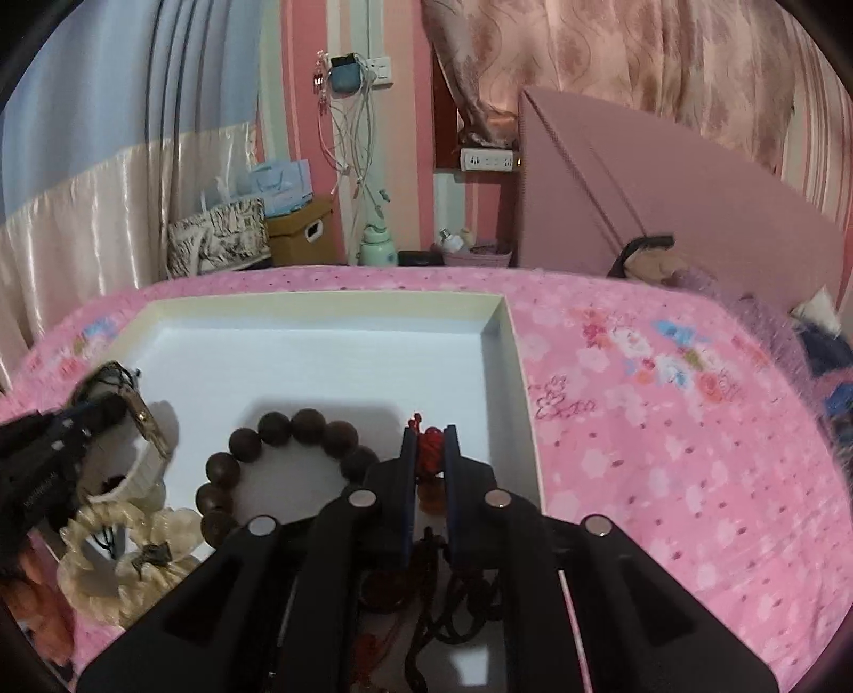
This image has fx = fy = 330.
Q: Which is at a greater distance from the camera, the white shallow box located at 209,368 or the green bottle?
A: the green bottle
